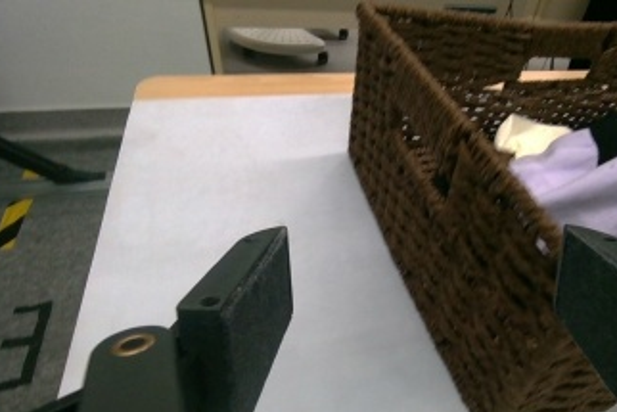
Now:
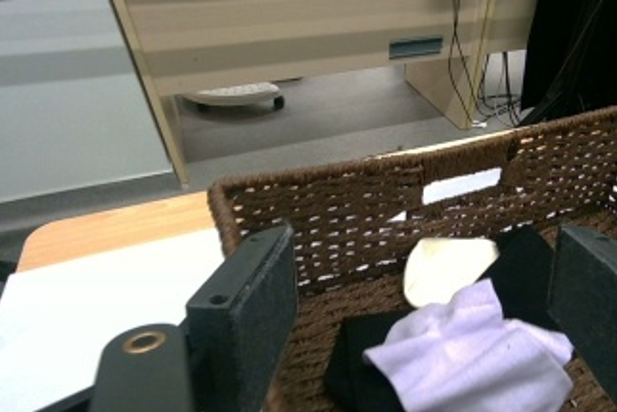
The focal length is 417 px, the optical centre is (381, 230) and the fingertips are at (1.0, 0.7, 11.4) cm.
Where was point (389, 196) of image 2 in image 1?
[495, 61]
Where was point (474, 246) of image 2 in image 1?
[557, 130]
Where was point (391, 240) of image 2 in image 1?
[487, 108]
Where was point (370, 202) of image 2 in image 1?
[478, 62]
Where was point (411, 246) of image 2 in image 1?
[502, 118]
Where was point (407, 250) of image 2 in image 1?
[497, 121]
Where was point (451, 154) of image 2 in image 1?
[557, 29]
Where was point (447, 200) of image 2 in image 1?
[540, 82]
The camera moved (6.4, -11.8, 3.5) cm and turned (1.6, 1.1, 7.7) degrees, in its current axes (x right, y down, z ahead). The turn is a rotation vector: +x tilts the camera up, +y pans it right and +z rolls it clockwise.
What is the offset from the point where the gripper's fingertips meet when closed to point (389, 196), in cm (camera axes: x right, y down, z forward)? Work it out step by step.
In image 1: (495, 61)
Lens distortion: small
Corrected for the turn = (495, 61) rotated by (-1.6, -1.1, -7.7) degrees = (463, 62)
Parallax in y = 62 - 196 = -134 px
Pixels from centre = 62 - 230 = -168 px
Depth = (focal length * move down - pixels from centre * move ahead) / parallax = (417 * (-11.8) - (-168) * 3.5) / (-134) = (-4920.6 - (-588)) / (-134) = -4332.6 / (-134) = 32.3 cm
Right of the camera = (x - centre x) * depth / focal length = (389 - 381) * 32.3 / 417 = 0.6 cm
Down from the camera = (y - centre y) * depth / focal length = (196 - 230) * 32.3 / 417 = -2.6 cm
Offset = (right, down, depth) - fingertips = (0.6, -2.6, 32.3) - (1.0, 0.7, 11.4) = (-0.4, -3.3, 20.9) cm
Between the fingers? no
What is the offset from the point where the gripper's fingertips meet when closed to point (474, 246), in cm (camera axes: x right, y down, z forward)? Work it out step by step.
In image 1: (557, 130)
Lens distortion: small
Corrected for the turn = (557, 130) rotated by (-1.6, -1.1, -7.7) degrees = (533, 121)
Parallax in y = 121 - 246 = -125 px
Pixels from centre = 121 - 230 = -109 px
Depth = (focal length * move down - pixels from centre * move ahead) / parallax = (417 * (-11.8) - (-109) * 3.5) / (-125) = (-4920.6 - (-381.5)) / (-125) = -4539.1 / (-125) = 36.3 cm
Right of the camera = (x - centre x) * depth / focal length = (474 - 381) * 36.3 / 417 = 8.1 cm
Down from the camera = (y - centre y) * depth / focal length = (246 - 230) * 36.3 / 417 = 1.4 cm
Offset = (right, down, depth) - fingertips = (8.1, 1.4, 36.3) - (1.0, 0.7, 11.4) = (7.1, 0.7, 24.9) cm
Between the fingers? no
